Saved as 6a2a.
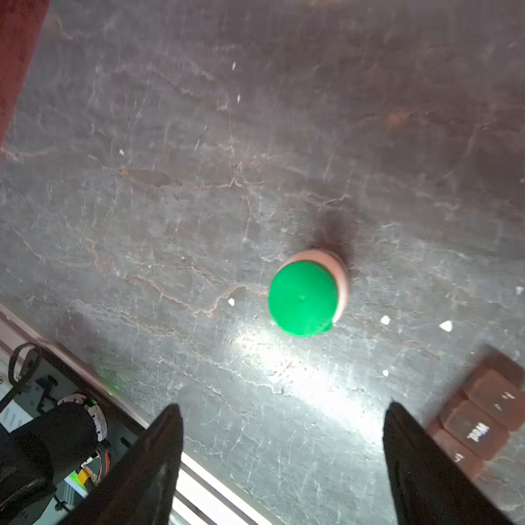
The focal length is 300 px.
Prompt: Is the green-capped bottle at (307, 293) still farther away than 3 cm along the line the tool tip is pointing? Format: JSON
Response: {"result": true}

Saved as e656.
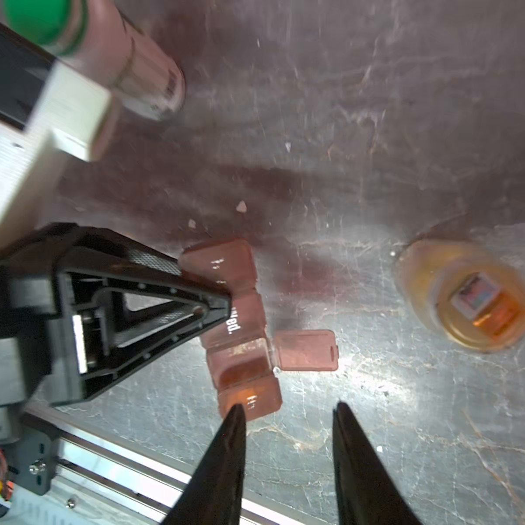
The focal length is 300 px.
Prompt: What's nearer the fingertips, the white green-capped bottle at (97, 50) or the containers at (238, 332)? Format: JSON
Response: {"result": "containers"}

